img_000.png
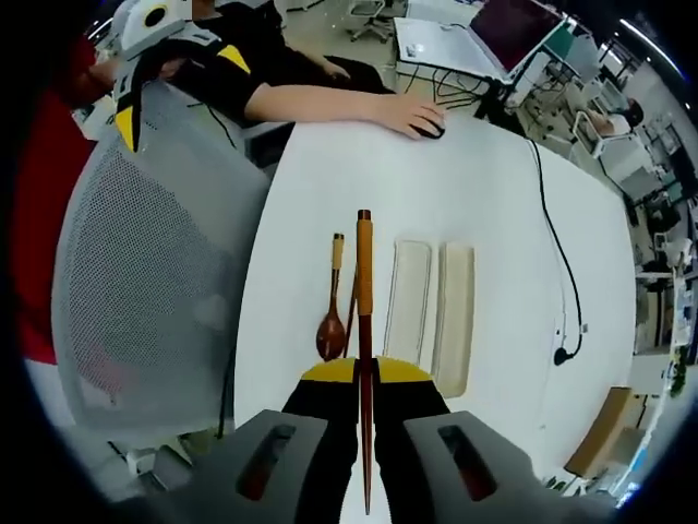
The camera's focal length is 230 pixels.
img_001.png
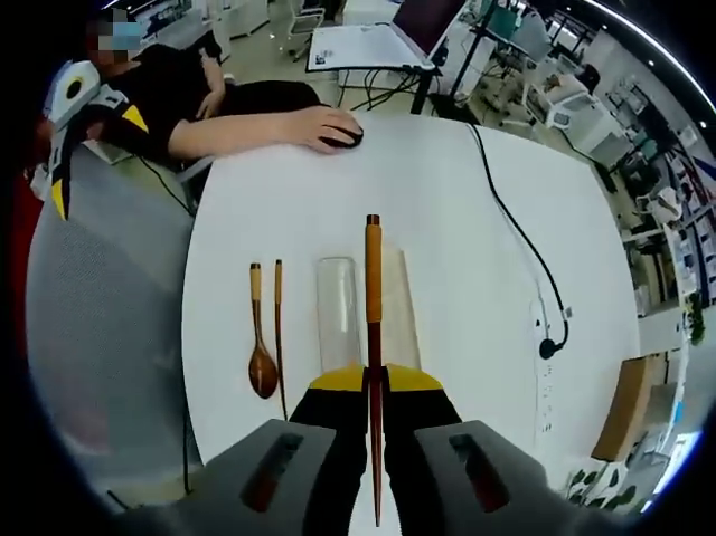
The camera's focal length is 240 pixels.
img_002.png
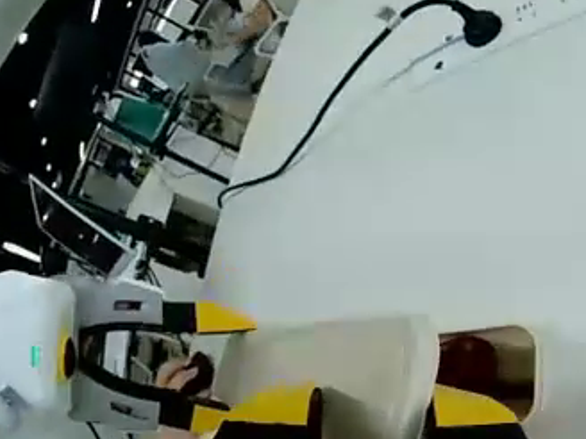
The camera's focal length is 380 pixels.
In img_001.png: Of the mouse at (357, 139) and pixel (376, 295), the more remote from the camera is the mouse at (357, 139).
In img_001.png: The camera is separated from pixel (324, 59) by 14 in.
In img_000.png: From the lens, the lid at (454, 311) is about 12 in away.
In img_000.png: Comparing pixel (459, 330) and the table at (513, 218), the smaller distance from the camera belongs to pixel (459, 330).
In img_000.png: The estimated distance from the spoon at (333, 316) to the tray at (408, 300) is 4 in.
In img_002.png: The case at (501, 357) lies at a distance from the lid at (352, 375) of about 4 in.
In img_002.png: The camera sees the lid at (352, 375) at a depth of 5 in.
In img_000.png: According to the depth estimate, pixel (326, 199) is 14 in from the camera.
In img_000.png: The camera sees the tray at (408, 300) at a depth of 13 in.
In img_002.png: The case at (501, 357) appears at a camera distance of 6 in.
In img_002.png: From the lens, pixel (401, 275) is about 10 in away.
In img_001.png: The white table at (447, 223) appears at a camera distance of 15 in.
